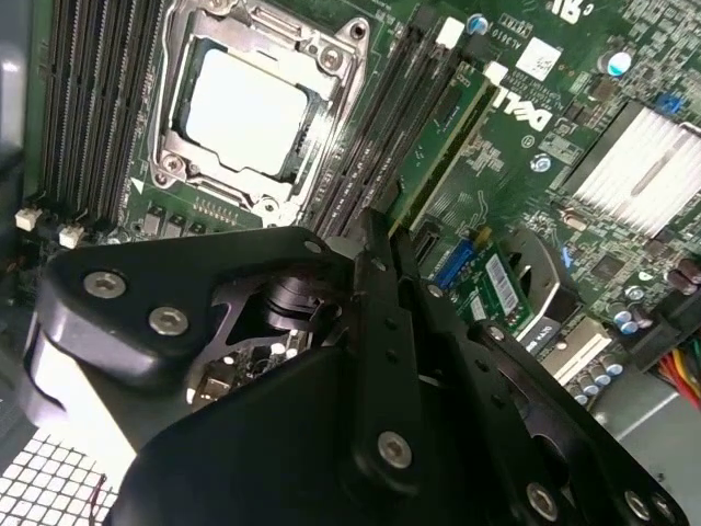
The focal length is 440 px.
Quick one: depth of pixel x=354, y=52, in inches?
around 6.5 in
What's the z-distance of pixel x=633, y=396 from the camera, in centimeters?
around 23.2 cm
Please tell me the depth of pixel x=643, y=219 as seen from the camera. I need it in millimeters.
around 181 mm
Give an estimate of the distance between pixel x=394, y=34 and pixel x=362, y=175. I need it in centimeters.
around 5.8 cm
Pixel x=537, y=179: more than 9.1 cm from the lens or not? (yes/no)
yes
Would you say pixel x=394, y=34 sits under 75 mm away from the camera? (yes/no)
no
